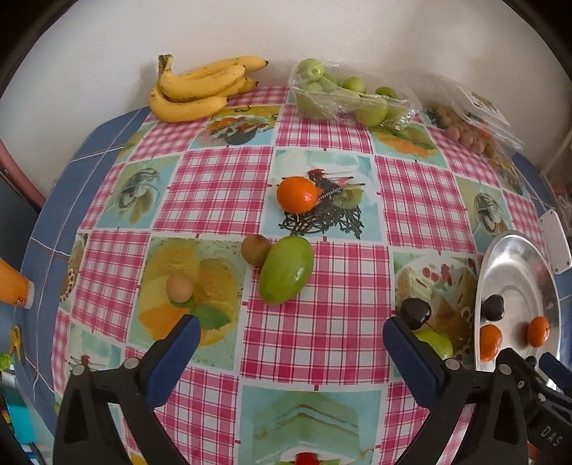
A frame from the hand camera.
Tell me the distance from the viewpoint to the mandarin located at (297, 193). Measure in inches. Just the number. 7.3
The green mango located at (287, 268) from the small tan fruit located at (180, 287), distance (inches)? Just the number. 3.6
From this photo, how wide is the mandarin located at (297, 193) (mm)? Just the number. 36
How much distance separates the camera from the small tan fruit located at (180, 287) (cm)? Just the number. 16.4
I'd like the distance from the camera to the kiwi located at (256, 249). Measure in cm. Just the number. 17.3
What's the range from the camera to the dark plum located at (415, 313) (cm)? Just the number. 14.9
